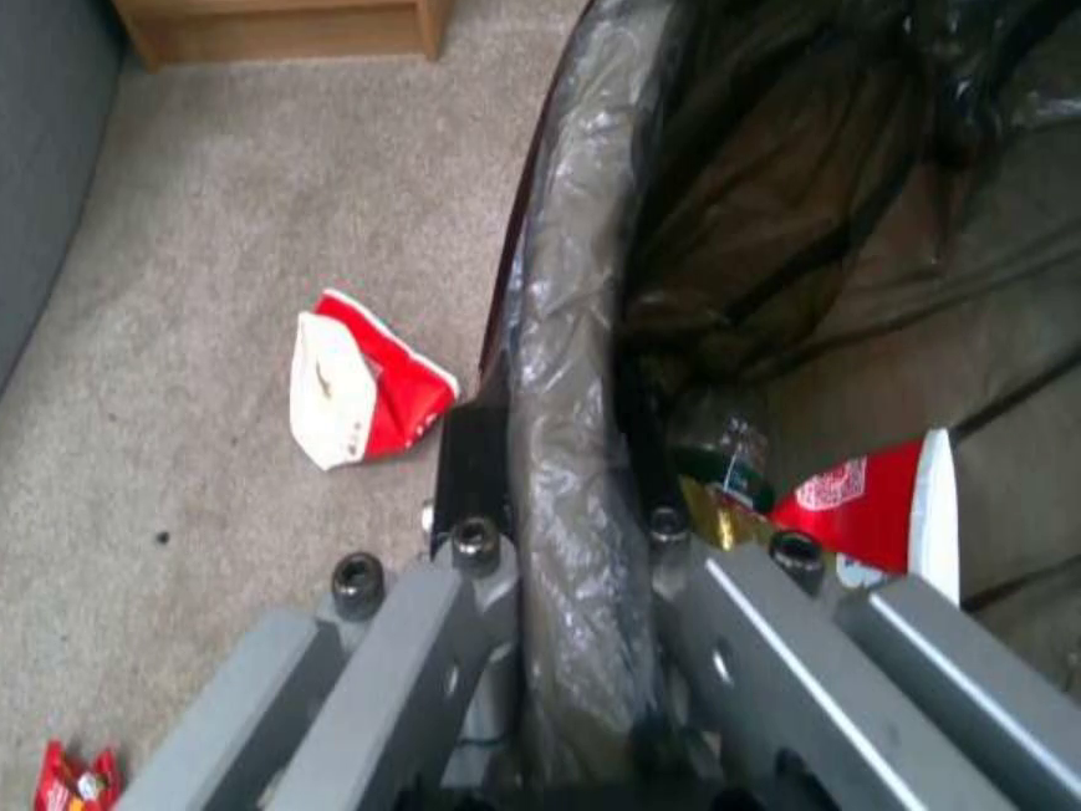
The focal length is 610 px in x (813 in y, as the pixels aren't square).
### Judging by the image, how wide do you think the crushed red-and-white paper cup at [366, 396] is? I need it in millimetres. No need to be exact. Write numbers in words.
One hundred twenty-nine millimetres

### What's the z-distance of the crushed red-and-white paper cup at [366, 396] from the camera? I need it in millimetres. No need to be exact. Write numbers in words.
Four hundred ninety-six millimetres

### How far is the small red wrapper at [100, 778] from me, looking through this camera? I need it in millimetres. No need to be exact. Write numbers in words.
Four hundred seventeen millimetres

